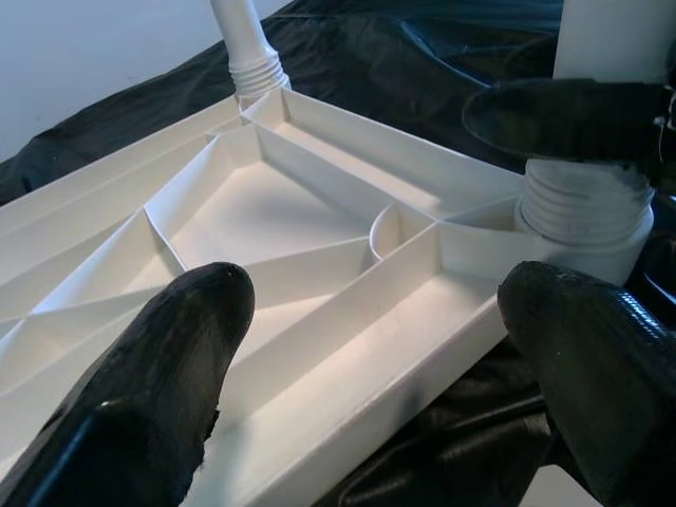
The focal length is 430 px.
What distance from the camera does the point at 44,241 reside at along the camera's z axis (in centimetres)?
25.3

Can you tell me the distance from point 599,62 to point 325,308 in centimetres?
11.5

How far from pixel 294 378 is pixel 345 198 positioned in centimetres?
10.2

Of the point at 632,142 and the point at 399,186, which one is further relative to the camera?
the point at 399,186

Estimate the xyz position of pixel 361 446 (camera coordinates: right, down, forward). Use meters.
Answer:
(0.006, 0.061, 0.136)

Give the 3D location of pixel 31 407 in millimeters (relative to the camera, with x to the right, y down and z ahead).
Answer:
(-124, 61, 170)

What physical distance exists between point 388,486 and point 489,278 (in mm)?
85

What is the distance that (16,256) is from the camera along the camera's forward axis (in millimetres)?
248

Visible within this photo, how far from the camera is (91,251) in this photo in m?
0.24

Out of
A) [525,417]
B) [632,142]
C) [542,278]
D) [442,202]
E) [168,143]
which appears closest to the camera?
[542,278]

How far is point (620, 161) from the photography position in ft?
0.41

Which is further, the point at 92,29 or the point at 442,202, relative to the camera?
the point at 92,29

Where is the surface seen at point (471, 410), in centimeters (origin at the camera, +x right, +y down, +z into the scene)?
(4.5, 5.5, 15.0)

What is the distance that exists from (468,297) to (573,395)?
0.09 m

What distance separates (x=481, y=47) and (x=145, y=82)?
413mm

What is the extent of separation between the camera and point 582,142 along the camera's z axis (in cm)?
12.4

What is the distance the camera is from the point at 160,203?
0.26 metres

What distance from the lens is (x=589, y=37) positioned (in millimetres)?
117

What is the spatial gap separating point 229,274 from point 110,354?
0.03 metres

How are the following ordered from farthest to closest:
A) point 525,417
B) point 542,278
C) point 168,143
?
point 168,143, point 525,417, point 542,278

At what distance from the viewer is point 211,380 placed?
0.08 m

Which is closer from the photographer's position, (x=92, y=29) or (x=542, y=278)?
(x=542, y=278)

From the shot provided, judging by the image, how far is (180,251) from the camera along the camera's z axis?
23.9 centimetres
